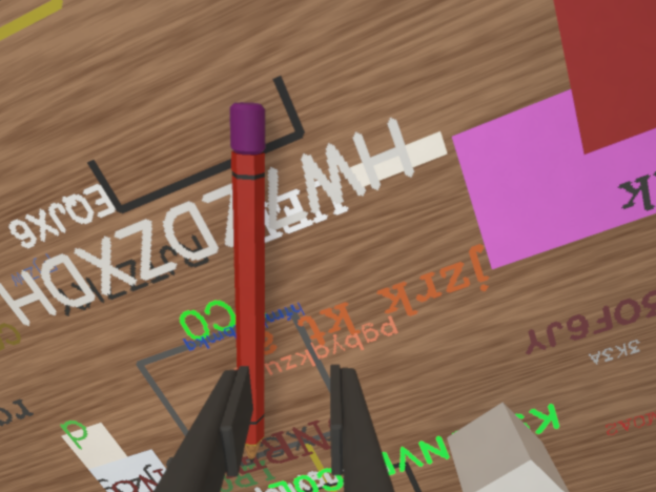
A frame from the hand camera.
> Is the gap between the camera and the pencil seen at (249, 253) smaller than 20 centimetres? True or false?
true
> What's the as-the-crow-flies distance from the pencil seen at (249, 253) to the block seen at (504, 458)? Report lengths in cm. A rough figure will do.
~9 centimetres
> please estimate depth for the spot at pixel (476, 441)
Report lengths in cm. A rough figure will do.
Roughly 13 centimetres.
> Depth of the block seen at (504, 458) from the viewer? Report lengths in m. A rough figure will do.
It's about 0.12 metres away.
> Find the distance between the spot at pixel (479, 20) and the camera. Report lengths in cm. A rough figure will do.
10 centimetres or so.
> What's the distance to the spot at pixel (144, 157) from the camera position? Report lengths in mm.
111 millimetres from the camera.
